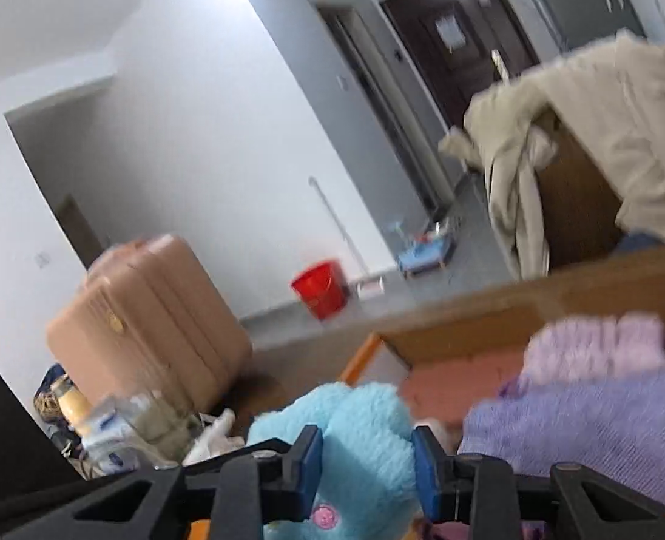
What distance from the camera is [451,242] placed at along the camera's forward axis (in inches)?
116.88

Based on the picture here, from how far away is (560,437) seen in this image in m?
0.190

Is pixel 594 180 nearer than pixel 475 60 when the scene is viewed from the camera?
Yes

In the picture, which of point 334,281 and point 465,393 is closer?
point 465,393

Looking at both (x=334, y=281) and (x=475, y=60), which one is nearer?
(x=334, y=281)

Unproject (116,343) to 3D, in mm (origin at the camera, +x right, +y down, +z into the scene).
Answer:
(-280, 86, 529)

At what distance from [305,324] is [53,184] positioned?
3.200 meters

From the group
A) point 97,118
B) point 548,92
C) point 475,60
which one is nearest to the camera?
point 548,92

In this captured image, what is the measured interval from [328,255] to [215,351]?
2.474m

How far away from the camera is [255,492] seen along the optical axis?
0.076 m

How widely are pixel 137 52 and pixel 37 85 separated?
78.6cm

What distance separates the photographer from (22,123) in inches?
122.92

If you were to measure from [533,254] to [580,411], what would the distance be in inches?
29.71

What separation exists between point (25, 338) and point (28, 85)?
5.837 ft

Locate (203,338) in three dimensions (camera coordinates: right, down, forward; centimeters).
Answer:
(-16.8, 8.6, 56.6)

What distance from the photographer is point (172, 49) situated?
108.55 inches

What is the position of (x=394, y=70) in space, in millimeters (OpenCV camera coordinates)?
(529, -1862, 3863)

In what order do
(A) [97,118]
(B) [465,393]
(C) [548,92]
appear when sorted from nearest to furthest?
(B) [465,393]
(C) [548,92]
(A) [97,118]

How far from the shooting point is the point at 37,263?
2330 millimetres

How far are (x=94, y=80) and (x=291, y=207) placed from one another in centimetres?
193.2

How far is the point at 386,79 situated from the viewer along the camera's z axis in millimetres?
3774

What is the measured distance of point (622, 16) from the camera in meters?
1.897

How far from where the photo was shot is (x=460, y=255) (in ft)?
8.919
